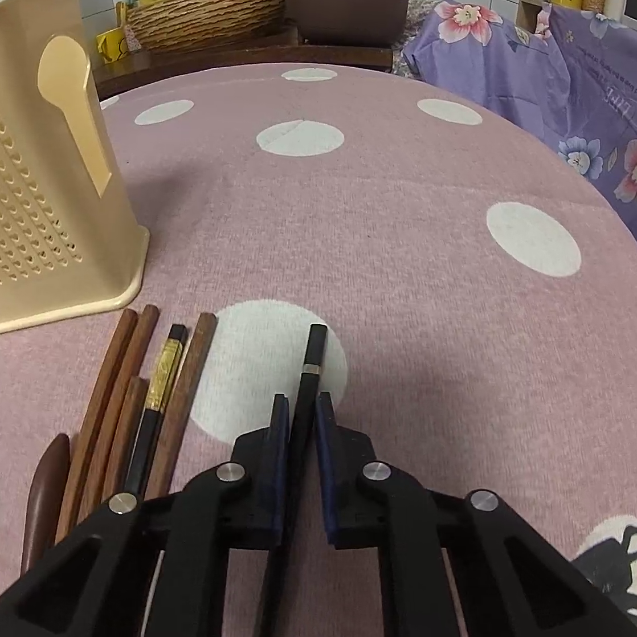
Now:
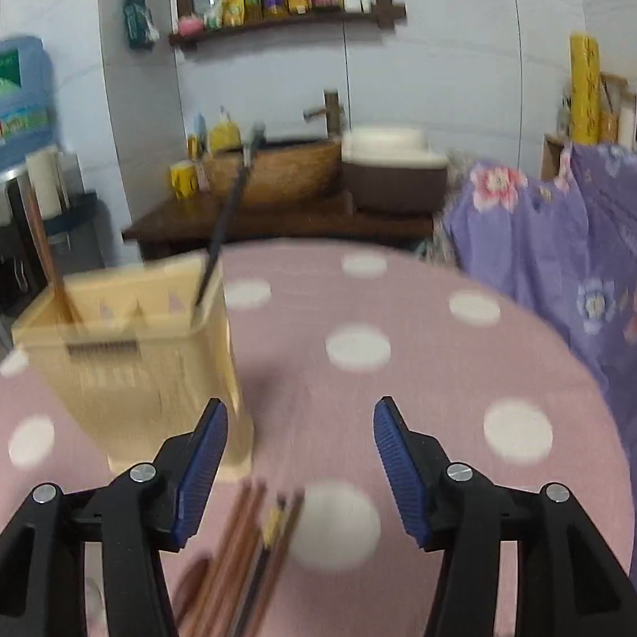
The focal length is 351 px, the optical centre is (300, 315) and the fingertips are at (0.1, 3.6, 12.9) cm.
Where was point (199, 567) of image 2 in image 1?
[58, 454]
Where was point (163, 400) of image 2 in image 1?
out of view
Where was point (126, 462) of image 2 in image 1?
out of view
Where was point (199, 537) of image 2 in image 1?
[63, 407]
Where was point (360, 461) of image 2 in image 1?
[304, 263]
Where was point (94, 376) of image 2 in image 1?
out of view
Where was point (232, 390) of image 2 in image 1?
[96, 168]
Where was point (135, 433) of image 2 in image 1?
out of view
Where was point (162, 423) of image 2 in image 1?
out of view
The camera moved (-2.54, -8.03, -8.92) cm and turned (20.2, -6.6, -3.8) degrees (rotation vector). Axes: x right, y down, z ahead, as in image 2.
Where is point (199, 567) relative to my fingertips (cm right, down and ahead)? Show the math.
Same point in image 1: (58, 454)
Lens distortion: too large to triangulate
Depth by eye ≈ 18.4 cm
Right of the camera ≈ -6.8 cm
Down from the camera ≈ 16.9 cm
Offset = (right, down, depth) − fingertips = (-6.8, 16.9, 18.4) − (0.1, 3.6, 12.9) = (-6.9, 13.3, 5.5) cm
Between the fingers? no
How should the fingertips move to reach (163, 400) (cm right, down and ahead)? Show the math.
Same point in image 1: out of view, so can't triangulate
Depth by eye ≈ 19.9 cm
Right of the camera ≈ -8.4 cm
Down from the camera ≈ 5.2 cm
Offset = (right, down, depth) − fingertips = (-8.4, 5.2, 19.9) − (0.1, 3.6, 12.9) = (-8.5, 1.6, 7.0) cm
Between the fingers? no
